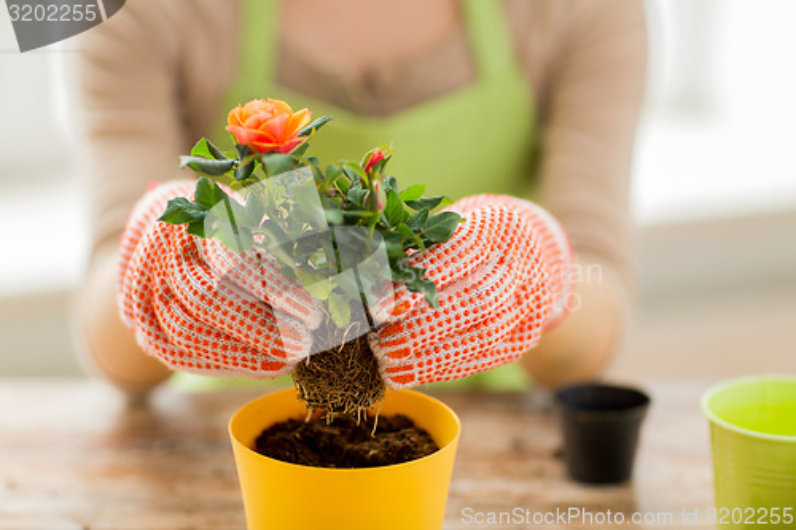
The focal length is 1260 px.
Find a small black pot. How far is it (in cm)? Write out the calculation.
Position in the image: (600, 430)
Endpoints: (599, 483), (600, 384)
Span in pixels = √((600 - 599)² + (483 - 384)²) = 99 px
Real span ≈ 6.9 cm
Distance = focal length · real span / span in pixels = 1260 · 6.9 / 99 = 87.8 cm
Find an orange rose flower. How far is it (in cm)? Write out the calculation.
Position in the image: (268, 124)
Endpoints: (226, 121), (304, 126)
Span in pixels = √((304 - 226)² + (126 - 121)²) = 78 px
Real span ≈ 3.9 cm
Distance = focal length · real span / span in pixels = 1260 · 3.9 / 78 = 63.0 cm
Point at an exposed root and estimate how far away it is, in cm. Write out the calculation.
Position in the image: (339, 374)
Endpoints: (331, 323), (343, 413)
Span in pixels = √((343 - 331)² + (413 - 323)²) = 91 px
Real span ≈ 4.9 cm
Distance = focal length · real span / span in pixels = 1260 · 4.9 / 91 = 67.8 cm
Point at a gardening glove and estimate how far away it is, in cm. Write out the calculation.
Position in the image: (478, 295)
Endpoints: (387, 382), (554, 220)
Span in pixels = √((554 - 387)² + (382 - 220)²) = 233 px
Real span ≈ 12.7 cm
Distance = focal length · real span / span in pixels = 1260 · 12.7 / 233 = 68.7 cm
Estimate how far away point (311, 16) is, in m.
1.145
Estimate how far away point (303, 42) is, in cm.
114.2
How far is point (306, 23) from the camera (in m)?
1.145
